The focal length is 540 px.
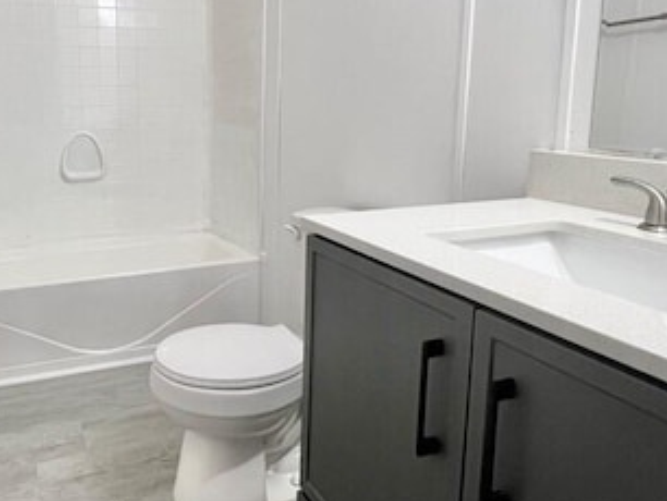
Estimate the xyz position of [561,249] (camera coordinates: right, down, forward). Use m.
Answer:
(0.40, -0.02, 1.15)

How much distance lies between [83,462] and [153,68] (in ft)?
6.97

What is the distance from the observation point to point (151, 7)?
278 centimetres

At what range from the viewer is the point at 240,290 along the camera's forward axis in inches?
102

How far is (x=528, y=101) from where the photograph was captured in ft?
4.45

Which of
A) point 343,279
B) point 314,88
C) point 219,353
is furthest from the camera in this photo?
point 314,88

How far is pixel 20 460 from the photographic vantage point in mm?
1643

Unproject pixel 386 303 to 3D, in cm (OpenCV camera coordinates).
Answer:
(6, 7, 89)

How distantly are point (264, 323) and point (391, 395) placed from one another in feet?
5.69

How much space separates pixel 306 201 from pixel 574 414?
4.84 feet

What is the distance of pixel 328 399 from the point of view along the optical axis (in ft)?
3.54

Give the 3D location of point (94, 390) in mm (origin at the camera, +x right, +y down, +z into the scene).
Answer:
(-993, 573, 2109)

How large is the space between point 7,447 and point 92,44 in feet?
6.83

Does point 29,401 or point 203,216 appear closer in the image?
point 29,401

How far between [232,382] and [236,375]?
25 mm

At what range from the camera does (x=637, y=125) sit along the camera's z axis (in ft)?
4.16

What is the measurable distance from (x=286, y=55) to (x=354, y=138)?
1.88 feet

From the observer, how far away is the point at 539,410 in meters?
0.69

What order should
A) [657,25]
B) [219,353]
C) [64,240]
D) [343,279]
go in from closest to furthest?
[343,279]
[657,25]
[219,353]
[64,240]

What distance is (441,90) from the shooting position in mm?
1433

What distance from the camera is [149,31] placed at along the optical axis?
2806mm

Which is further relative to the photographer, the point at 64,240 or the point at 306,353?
the point at 64,240

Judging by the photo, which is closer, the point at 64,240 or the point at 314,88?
the point at 314,88
